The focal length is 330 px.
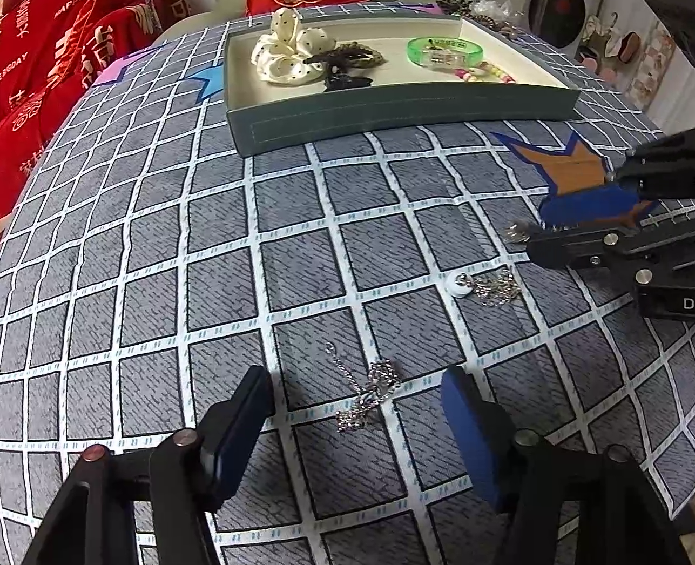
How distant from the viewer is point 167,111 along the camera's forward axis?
242mm

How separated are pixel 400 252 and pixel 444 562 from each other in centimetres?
13.5

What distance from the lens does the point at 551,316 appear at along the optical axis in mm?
135

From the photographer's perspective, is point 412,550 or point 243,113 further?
point 243,113

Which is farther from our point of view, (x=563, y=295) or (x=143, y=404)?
(x=563, y=295)

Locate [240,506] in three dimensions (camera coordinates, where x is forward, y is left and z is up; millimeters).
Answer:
(98, 40, -82)

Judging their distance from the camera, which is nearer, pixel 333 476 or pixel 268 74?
pixel 333 476

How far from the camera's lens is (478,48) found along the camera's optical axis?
0.837 ft

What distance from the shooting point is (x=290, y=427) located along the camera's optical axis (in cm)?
11.4

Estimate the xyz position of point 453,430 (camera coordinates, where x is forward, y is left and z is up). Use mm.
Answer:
(95, -34, -47)

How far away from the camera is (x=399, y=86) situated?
178mm

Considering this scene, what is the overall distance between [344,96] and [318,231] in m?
0.088

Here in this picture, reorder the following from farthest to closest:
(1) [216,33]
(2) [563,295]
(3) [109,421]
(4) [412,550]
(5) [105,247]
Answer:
(1) [216,33] → (5) [105,247] → (2) [563,295] → (3) [109,421] → (4) [412,550]

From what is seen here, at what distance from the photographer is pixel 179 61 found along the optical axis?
320 mm

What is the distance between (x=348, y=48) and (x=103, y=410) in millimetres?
324

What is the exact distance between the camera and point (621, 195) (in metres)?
0.119

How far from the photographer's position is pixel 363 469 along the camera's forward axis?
4.18 inches

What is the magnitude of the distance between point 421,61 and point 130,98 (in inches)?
12.34

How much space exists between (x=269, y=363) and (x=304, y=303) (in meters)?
0.030

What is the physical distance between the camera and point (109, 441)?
0.350ft

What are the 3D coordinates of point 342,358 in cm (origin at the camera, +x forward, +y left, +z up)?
(12.9, 0.2, -3.0)

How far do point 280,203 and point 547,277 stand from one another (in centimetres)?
14.4

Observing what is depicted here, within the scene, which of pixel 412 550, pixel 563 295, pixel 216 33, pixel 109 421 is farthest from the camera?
pixel 216 33
